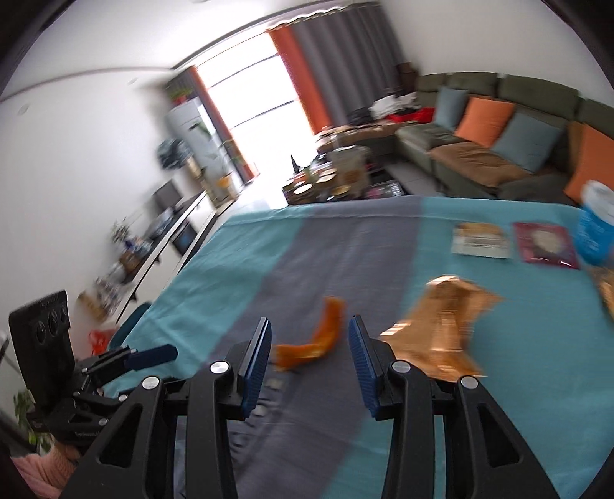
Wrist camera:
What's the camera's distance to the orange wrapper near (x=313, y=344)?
around 0.187m
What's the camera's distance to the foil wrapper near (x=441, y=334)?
around 0.143m
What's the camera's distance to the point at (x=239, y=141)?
around 3.299m
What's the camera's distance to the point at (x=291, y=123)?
around 3.195m
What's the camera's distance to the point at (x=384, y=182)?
around 1.007m
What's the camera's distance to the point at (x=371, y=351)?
around 0.088m
